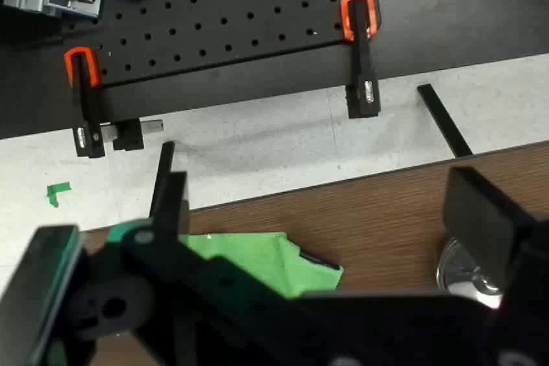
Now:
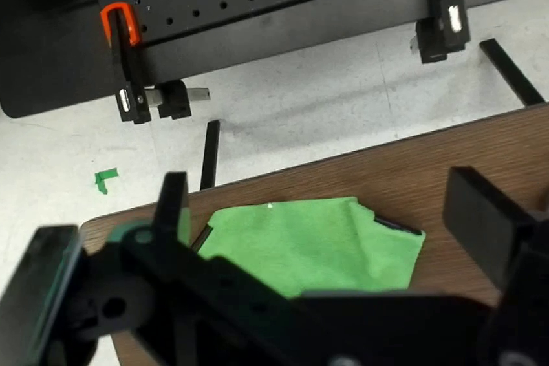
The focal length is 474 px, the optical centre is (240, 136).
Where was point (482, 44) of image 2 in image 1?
[419, 88]
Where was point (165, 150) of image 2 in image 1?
[118, 167]
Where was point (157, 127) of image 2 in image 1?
hidden
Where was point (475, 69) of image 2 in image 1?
[412, 110]
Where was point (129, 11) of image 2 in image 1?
[91, 56]
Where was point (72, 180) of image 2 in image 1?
[23, 191]
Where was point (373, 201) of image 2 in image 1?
[300, 237]
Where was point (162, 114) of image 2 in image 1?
[116, 147]
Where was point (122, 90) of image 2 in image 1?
[79, 128]
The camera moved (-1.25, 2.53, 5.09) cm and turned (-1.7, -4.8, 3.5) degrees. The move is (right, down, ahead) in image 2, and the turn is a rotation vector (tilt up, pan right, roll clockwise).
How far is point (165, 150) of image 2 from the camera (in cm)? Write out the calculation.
In image 1: (118, 167)
Lens distortion: small
Without the rotation = (118, 167) rotated by (1.7, 4.8, -3.5) degrees = (161, 159)
Disparity in y = 159 - 150 = 9 px, too small to triangulate
Depth ≈ 127.6 cm
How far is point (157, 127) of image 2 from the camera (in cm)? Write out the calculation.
In image 1: hidden, so can't triangulate
Depth ≈ 127.6 cm
